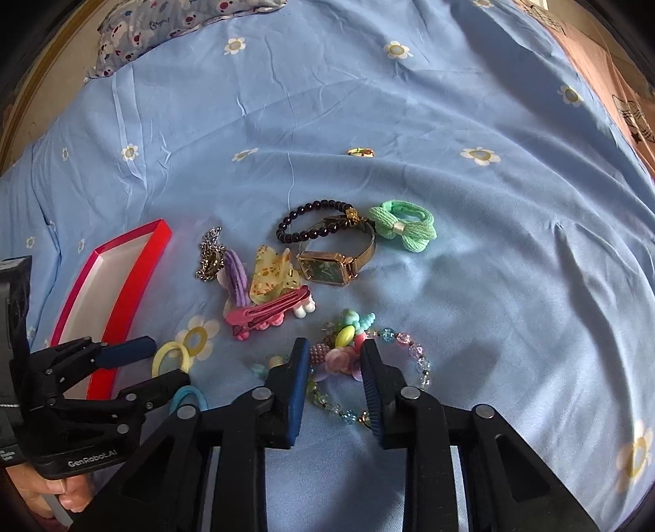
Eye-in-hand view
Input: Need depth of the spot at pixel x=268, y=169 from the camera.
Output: 11.1 in or so.
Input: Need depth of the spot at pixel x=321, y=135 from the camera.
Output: 12.4 in or so.
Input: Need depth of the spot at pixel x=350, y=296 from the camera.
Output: 6.2 in or so.
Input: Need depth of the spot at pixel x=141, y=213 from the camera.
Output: 15.8 in or so.
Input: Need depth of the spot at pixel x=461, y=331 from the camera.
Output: 4.7 in or so.
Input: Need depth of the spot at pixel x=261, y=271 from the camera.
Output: 6.4 in or so.
